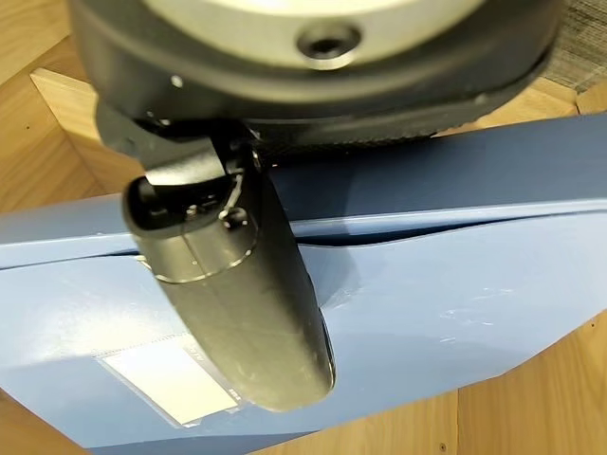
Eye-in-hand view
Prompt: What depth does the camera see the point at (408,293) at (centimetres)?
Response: Close to 11.9 centimetres.

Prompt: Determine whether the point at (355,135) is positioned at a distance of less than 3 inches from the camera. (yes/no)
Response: yes

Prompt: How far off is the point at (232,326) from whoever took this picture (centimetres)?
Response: Somewhere near 6.8 centimetres.

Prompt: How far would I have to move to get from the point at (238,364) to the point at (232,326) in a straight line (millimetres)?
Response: I get 15 millimetres.

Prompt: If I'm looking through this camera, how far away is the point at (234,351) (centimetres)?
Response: 7.4 centimetres.

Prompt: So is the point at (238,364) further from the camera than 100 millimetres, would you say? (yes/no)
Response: no

